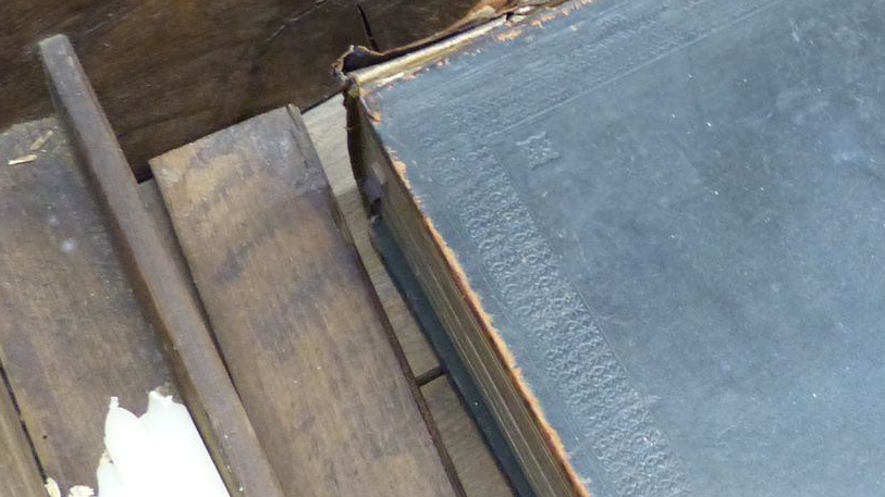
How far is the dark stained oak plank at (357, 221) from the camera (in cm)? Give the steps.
Opposite edges: (320, 103), (422, 385)
True size: about 19.0 cm
Apparent size = sqrt((422 - 320)^2 + (385 - 103)^2) = 300 px
Focal length: about 1660 px
Distance = focal length * true size / apparent size = 1660 * 19.0 / 300 = 105.1 cm
